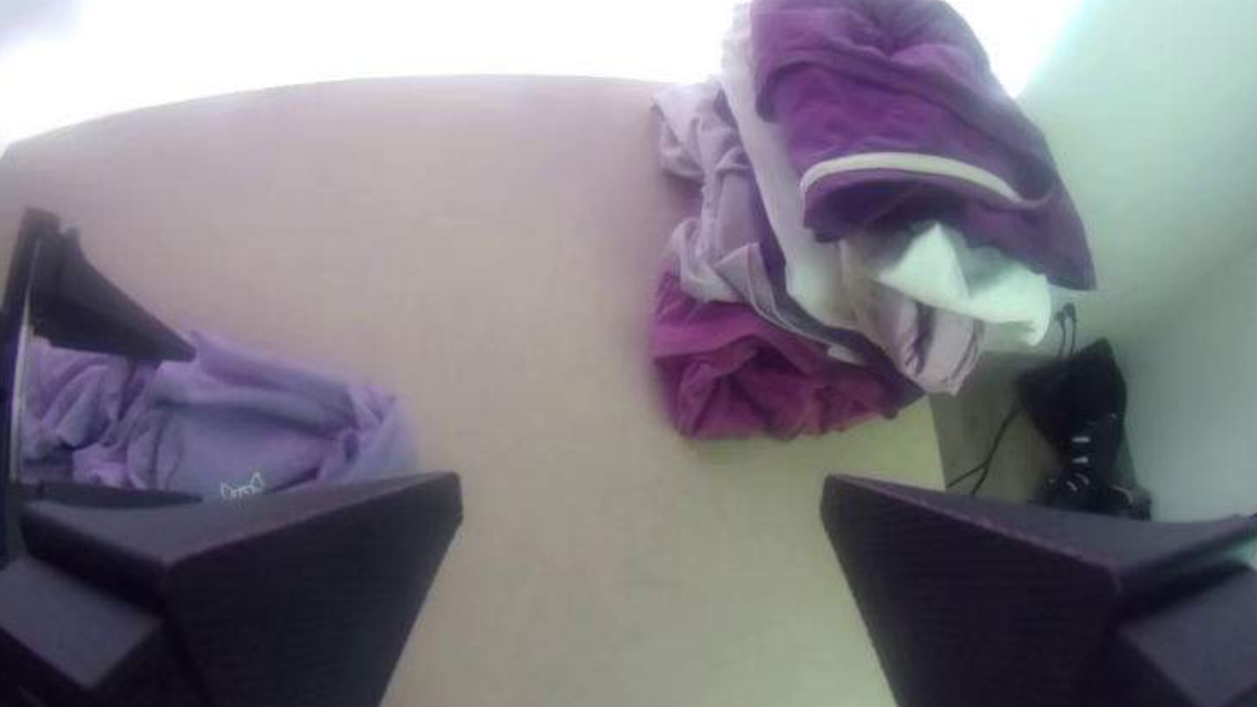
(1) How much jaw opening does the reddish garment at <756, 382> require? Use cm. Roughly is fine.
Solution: 7 centimeters
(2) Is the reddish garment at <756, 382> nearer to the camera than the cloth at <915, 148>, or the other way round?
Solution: the cloth
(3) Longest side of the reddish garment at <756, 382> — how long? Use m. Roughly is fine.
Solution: 0.14 meters
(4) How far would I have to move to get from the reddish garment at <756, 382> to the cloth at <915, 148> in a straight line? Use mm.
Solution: 176 millimeters
